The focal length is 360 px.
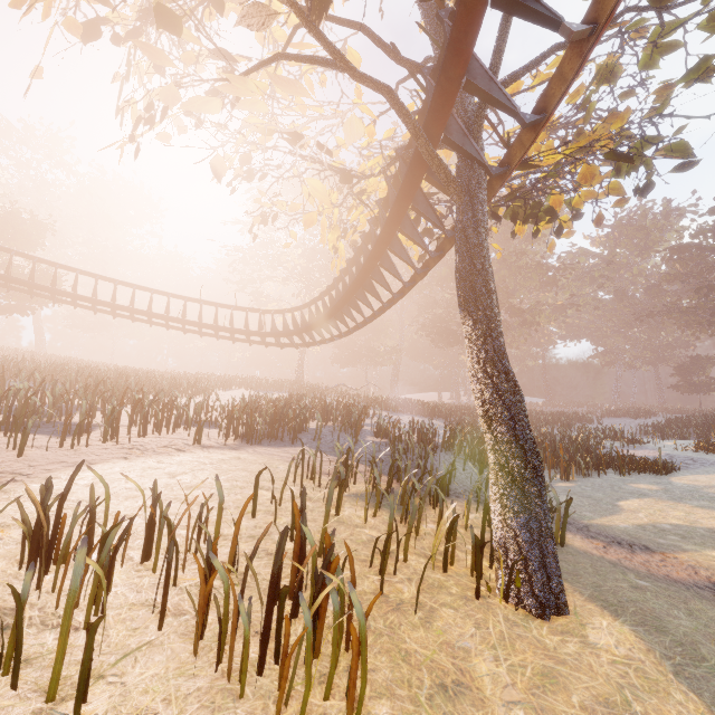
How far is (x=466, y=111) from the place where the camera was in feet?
20.1

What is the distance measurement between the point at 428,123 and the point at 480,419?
182 inches

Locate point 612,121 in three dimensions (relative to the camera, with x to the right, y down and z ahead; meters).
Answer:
(7.22, -6.68, 10.11)

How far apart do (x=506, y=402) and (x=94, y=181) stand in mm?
66099

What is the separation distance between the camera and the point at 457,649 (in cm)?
367

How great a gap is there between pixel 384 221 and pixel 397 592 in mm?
7296

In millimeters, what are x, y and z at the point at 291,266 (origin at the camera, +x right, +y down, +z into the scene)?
(-6519, -8930, 35062)

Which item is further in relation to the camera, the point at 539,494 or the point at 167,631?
the point at 539,494

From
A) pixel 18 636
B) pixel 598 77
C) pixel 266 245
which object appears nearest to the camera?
pixel 18 636

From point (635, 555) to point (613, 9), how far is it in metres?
8.17

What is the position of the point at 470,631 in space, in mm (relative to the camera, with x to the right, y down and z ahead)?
(1258, 3042, 3965)

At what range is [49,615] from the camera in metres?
3.39

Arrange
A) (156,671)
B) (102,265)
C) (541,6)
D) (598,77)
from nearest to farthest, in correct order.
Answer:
(156,671) < (541,6) < (598,77) < (102,265)

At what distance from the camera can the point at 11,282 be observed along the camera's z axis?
57.9ft

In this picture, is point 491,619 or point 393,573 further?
point 393,573

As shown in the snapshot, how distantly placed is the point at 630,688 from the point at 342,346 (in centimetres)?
4611

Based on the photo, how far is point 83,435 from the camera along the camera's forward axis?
30.9 ft

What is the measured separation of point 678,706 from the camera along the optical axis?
3.28 m

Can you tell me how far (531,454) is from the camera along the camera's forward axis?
16.2 feet

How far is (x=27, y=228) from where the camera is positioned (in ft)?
87.9

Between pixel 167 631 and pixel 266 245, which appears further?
pixel 266 245

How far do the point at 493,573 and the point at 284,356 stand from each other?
63420 millimetres

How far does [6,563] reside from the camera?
4.03 metres
